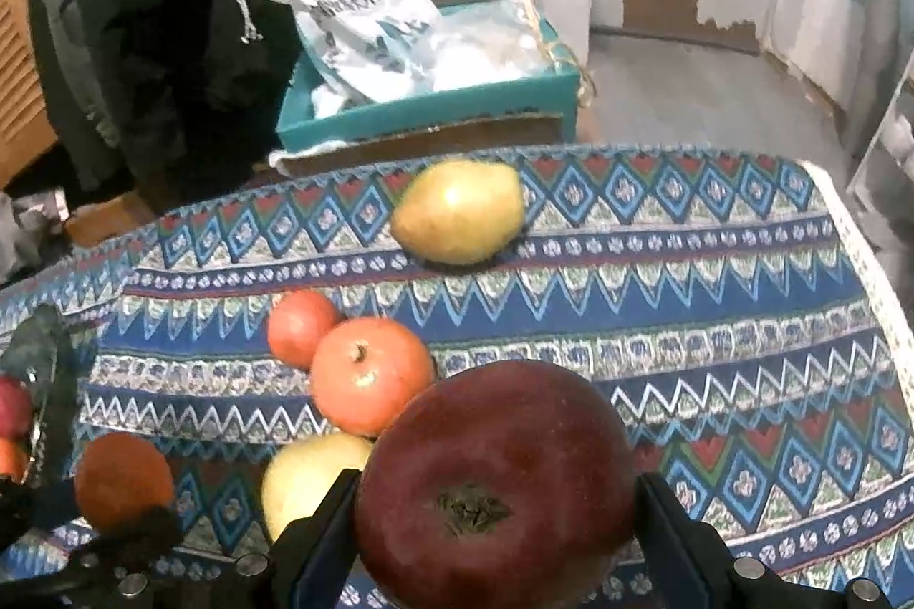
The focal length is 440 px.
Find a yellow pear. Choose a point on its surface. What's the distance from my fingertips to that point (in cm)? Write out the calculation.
Where the fingertips would meet: at (504, 487), depth: about 12.9 cm
Yellow pear: at (461, 211), depth: about 23.3 cm
Forward = object depth - fingertip depth = 23.3 - 12.9 = 10.4 cm
Right of the fingertips: about -2.3 cm
Down from the fingertips: about -12.2 cm
Straight-line distance = sqrt(forward^2 + right^2 + down^2) = sqrt(10.4^2 + (-2.3)^2 + (-12.2)^2) = 16.2 cm
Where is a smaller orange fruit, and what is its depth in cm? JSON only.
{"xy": [302, 317], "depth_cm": 22.6}
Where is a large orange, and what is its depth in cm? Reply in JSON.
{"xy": [369, 365], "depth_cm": 19.9}
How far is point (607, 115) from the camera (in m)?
0.956
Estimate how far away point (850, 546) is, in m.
0.174
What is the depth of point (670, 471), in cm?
21.6
